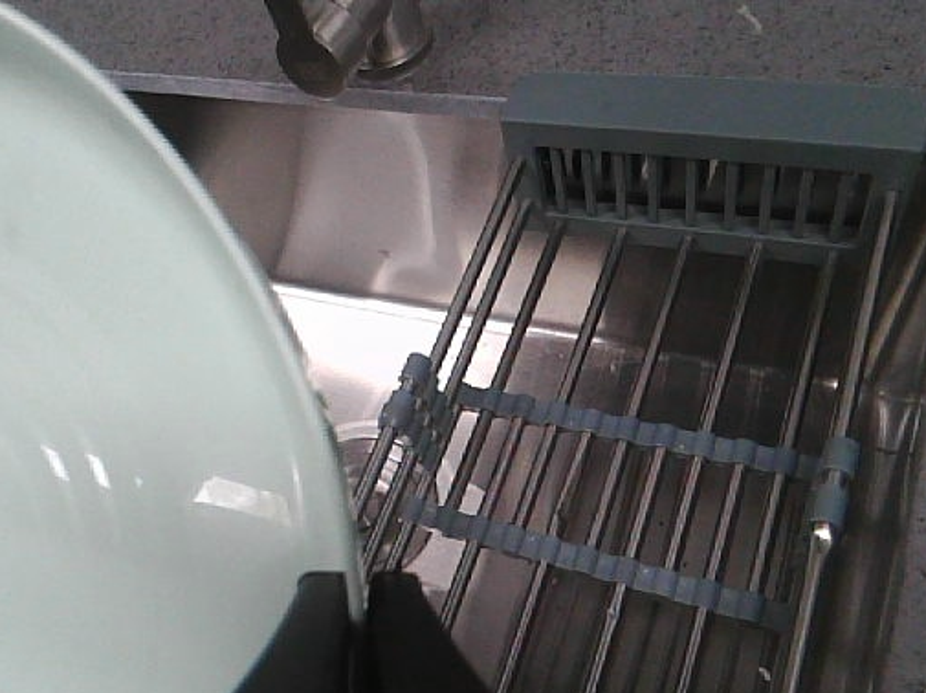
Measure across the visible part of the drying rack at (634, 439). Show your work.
Physical span ≈ 19.1 cm
Opposite edges: (400, 384), (850, 491)
Span in the image = sqrt((850 - 400)^2 + (491 - 384)^2) = 463 px
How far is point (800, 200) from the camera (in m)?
0.430
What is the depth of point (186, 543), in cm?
14.9
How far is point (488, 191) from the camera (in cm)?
52.7
